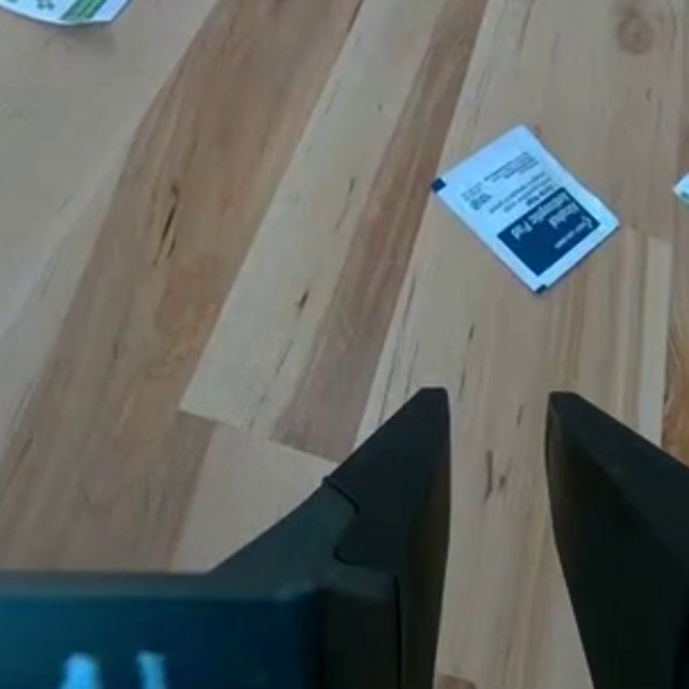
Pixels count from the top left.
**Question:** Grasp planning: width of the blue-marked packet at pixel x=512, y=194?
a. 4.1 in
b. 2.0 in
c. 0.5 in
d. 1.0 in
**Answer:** b

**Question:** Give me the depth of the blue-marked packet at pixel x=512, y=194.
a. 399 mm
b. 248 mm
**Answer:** b

